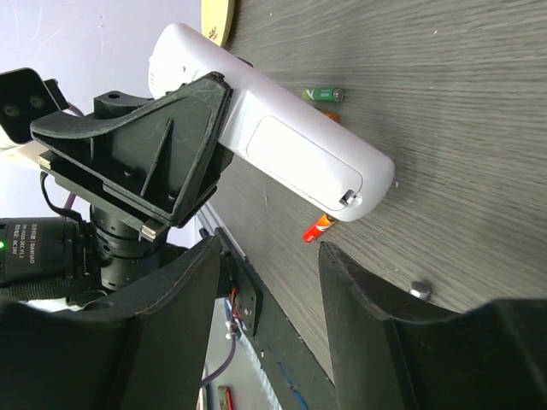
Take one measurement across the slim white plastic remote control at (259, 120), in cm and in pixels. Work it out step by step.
Real size ~ 13.9 cm
Endpoints: (153, 51), (381, 200)
Apparent size = sqrt((381 - 153)**2 + (200 - 51)**2) = 272 px
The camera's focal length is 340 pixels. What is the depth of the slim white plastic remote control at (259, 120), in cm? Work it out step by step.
Distance = focal length * real size / apparent size = 340 * 13.9 / 272 = 17.4 cm
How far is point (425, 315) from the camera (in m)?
0.07
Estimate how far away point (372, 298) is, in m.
0.08
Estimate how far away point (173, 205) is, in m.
0.19
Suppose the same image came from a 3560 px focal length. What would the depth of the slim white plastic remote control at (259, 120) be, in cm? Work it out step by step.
Distance = focal length * real size / apparent size = 3560 * 13.9 / 272 = 181.9 cm
